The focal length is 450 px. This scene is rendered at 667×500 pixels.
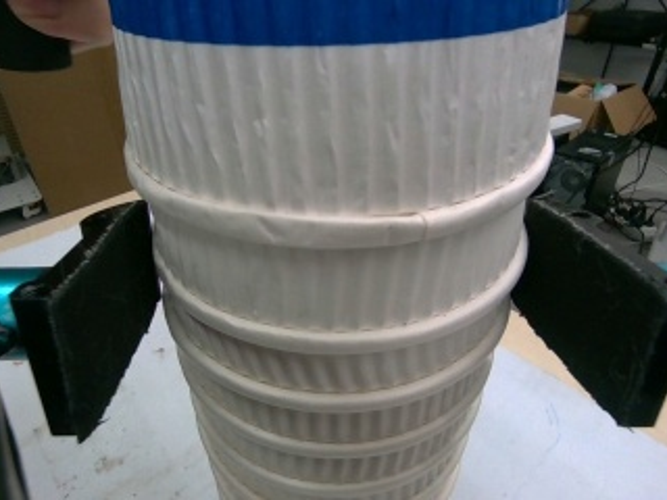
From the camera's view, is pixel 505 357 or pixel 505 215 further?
pixel 505 357

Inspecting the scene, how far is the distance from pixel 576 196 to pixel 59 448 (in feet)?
5.58

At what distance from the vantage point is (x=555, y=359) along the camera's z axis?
434 mm

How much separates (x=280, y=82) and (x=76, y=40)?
0.12 meters

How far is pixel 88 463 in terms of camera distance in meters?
0.33

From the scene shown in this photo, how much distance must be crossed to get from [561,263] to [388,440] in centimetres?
4.7

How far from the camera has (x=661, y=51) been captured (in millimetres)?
2496

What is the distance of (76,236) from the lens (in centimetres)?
60.1

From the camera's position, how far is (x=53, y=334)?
63 millimetres

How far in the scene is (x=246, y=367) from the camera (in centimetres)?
6.9

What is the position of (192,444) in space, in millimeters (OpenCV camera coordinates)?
(-111, 154, 350)

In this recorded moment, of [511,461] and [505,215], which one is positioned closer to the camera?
[505,215]

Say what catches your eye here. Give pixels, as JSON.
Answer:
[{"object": "blue band", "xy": [326, 21]}]

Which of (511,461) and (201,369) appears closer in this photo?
(201,369)

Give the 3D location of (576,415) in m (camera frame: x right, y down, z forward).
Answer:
(0.195, 0.134, 0.380)

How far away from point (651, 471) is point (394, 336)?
386 mm

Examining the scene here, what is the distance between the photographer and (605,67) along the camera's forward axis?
283.8 cm

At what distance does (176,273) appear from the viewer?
6.9 cm
